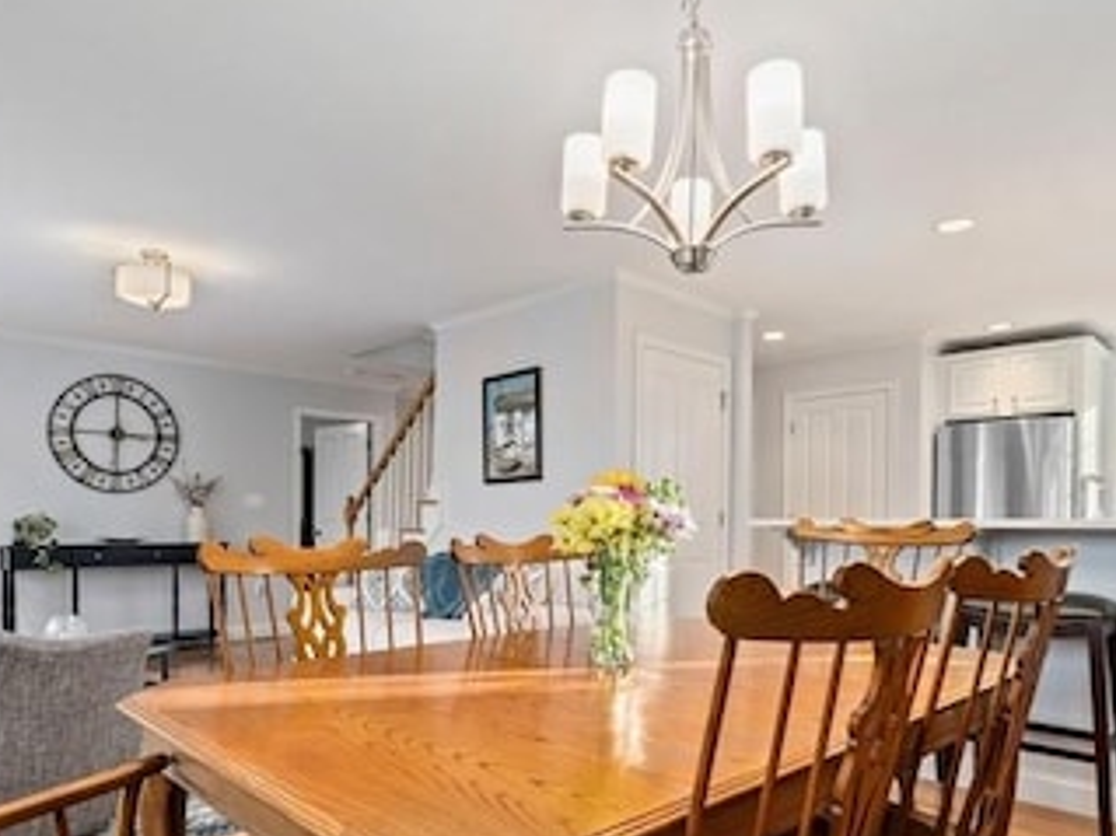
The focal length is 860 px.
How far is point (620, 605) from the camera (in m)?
1.748
